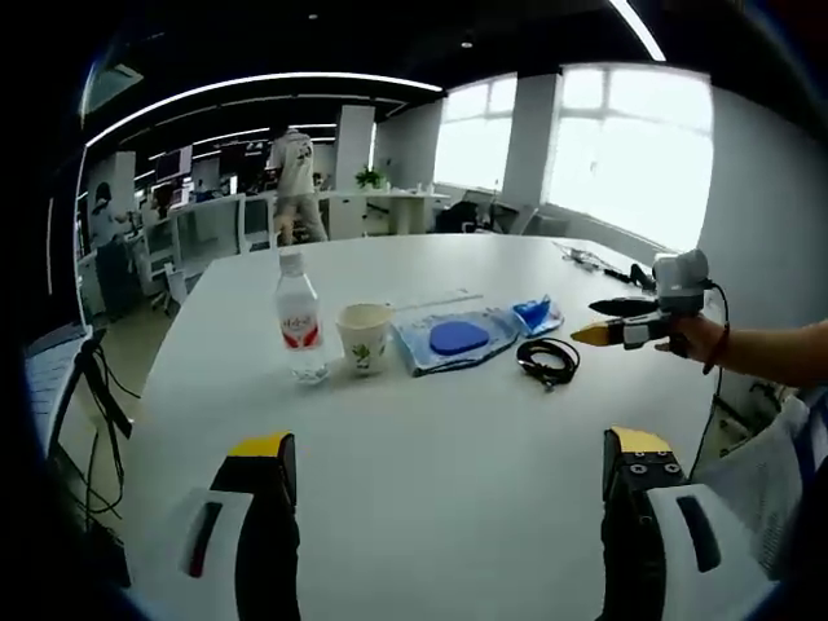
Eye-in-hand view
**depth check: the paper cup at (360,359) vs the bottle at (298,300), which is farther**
The paper cup is more distant.

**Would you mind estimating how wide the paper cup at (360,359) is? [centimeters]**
Approximately 5.9 cm.

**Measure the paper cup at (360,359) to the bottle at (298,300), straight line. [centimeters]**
Approximately 11.4 cm.

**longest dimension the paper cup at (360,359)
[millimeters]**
Somewhere around 97 mm.

